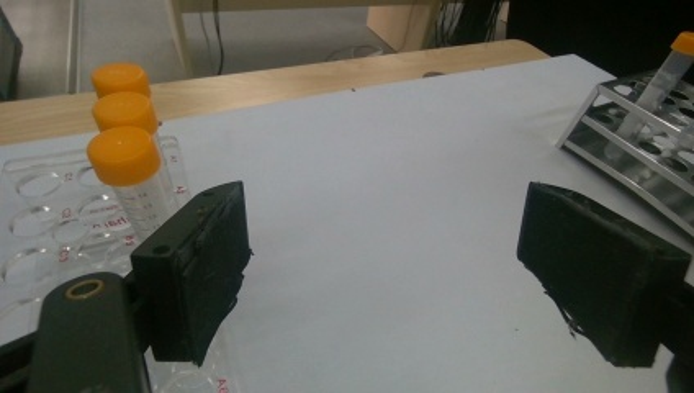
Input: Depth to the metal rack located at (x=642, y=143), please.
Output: 310 millimetres.
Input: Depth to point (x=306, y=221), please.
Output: 262 millimetres.
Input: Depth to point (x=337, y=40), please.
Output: 2062 millimetres.
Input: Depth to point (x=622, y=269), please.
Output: 69 millimetres.
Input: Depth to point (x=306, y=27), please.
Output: 2140 millimetres.
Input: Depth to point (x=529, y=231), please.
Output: 95 millimetres.
